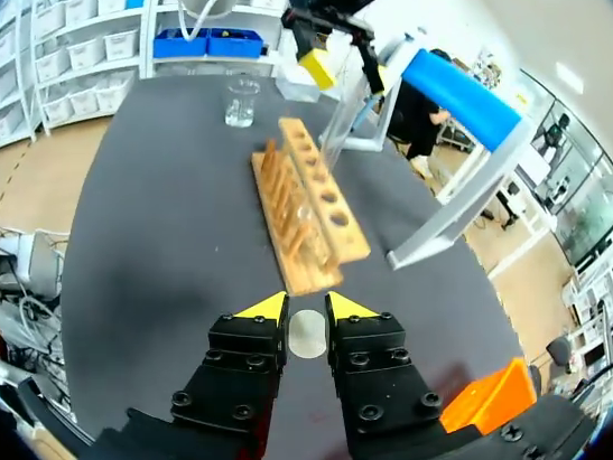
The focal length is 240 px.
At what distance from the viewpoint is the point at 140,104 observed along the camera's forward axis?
1.316ft

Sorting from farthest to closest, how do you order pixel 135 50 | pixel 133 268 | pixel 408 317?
pixel 135 50, pixel 408 317, pixel 133 268

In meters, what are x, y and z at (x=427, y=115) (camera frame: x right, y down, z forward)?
(0.882, -0.809, 1.405)

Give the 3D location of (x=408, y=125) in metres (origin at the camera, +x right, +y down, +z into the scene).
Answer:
(0.768, -0.767, 1.531)

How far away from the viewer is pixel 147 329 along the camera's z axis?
194 millimetres

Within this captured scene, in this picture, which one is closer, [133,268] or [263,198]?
[133,268]

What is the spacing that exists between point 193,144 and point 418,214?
17.53 inches

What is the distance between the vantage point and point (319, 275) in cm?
28.1

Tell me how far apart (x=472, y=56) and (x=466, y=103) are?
419.5cm

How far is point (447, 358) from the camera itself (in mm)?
261

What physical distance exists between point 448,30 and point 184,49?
3337mm

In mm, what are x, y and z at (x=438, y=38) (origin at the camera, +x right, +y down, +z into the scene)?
(1841, -2578, 2052)

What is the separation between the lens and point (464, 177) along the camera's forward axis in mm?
1571

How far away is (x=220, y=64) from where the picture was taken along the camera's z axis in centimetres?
162.5

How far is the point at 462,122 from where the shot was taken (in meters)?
0.238

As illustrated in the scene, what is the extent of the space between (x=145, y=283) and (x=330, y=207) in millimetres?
229

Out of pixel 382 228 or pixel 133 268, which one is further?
pixel 382 228

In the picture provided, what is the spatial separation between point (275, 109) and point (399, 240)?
0.416 metres

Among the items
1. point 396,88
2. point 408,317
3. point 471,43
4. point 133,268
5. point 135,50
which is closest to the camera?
point 133,268

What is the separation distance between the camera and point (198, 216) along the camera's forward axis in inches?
11.61

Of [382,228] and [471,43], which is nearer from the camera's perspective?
[382,228]

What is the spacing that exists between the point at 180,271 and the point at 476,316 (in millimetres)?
461

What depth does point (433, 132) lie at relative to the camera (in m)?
1.623
